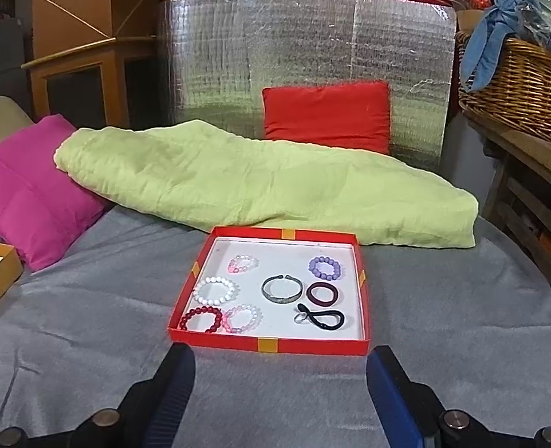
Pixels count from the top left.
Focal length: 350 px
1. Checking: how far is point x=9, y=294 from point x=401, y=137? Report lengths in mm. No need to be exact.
It's about 1204 millimetres.
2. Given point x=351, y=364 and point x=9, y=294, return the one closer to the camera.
Should be point x=351, y=364.
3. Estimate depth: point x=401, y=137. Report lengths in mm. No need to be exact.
Depth: 1134 millimetres.
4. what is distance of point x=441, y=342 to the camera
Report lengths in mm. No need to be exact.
Close to 445 millimetres.
